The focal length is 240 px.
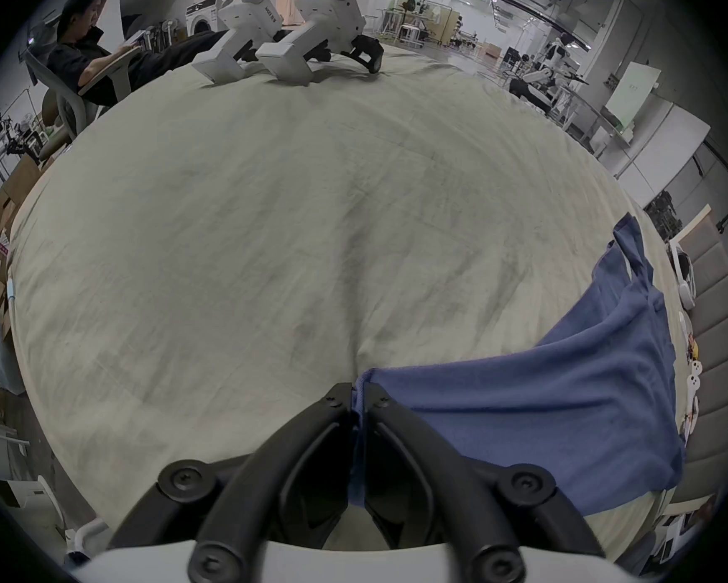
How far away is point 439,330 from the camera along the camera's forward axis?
0.414 ft

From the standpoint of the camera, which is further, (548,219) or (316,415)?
(548,219)

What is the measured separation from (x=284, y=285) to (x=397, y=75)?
0.42 metres

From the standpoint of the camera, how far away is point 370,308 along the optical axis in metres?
0.13

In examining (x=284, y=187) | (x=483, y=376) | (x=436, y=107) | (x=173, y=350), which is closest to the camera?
(x=173, y=350)

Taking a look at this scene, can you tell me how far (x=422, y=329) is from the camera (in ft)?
0.41

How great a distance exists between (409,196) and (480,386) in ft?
0.45

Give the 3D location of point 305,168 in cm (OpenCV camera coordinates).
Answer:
(-4.5, -9.4, 16.2)

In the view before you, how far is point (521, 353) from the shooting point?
128 mm

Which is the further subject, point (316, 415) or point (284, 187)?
point (284, 187)

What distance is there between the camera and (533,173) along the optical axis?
0.717ft

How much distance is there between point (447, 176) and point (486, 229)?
5.8cm

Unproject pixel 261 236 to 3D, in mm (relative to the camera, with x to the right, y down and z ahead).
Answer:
(-63, -34, 134)

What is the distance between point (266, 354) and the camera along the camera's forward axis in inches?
4.29

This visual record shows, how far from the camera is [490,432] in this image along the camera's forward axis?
0.397ft

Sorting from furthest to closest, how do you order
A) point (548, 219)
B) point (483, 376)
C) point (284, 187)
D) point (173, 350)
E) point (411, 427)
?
point (548, 219) > point (284, 187) > point (483, 376) > point (173, 350) > point (411, 427)

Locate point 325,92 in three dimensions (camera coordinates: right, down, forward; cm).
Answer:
(-4.7, -25.1, 22.8)

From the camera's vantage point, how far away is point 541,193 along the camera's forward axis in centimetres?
20.2

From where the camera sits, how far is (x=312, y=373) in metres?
0.11

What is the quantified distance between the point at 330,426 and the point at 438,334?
76mm

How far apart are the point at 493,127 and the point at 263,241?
0.35 meters

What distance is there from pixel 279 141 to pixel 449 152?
16.0cm

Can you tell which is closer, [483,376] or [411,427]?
[411,427]
